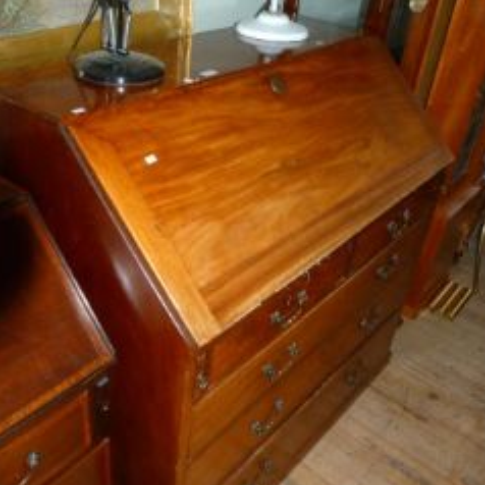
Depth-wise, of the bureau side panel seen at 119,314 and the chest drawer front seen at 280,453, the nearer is the bureau side panel.
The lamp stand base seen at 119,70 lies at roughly 1.36 m from the camera.
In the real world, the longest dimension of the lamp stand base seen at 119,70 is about 0.18 m.
